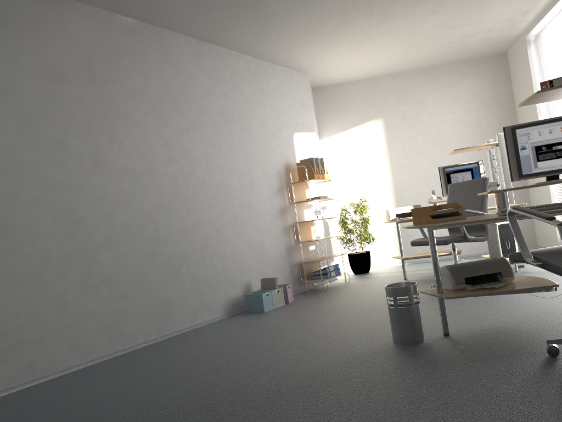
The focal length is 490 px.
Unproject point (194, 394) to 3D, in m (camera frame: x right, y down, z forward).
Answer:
(-0.48, 1.02, 2.69)

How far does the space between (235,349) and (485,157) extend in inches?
215

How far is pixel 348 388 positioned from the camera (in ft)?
8.02

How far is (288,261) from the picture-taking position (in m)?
6.10

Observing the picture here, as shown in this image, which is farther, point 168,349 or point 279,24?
point 279,24

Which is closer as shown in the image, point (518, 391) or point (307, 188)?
point (518, 391)

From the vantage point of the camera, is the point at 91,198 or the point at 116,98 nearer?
the point at 91,198

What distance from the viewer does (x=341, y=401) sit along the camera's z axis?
2290 millimetres

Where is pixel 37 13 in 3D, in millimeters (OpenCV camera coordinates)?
(-1919, -1552, 3828)

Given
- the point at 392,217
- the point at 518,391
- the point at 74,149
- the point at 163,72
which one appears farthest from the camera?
the point at 392,217

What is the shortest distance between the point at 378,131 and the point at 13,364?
596cm

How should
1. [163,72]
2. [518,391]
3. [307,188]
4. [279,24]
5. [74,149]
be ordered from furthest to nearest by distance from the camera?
[307,188] → [279,24] → [163,72] → [74,149] → [518,391]

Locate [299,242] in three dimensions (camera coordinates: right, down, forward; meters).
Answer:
(0.23, 0.39, 6.16)

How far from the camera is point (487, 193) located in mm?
3234

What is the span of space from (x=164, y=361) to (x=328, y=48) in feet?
14.2

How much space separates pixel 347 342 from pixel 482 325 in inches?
36.2

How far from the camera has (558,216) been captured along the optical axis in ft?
21.4

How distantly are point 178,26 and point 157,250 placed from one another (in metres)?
2.26

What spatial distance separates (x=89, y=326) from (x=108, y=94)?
78.0 inches

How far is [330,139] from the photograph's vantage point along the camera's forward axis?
7.80 meters

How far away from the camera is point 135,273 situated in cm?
425

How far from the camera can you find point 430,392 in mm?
2248

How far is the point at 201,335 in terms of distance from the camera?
170 inches
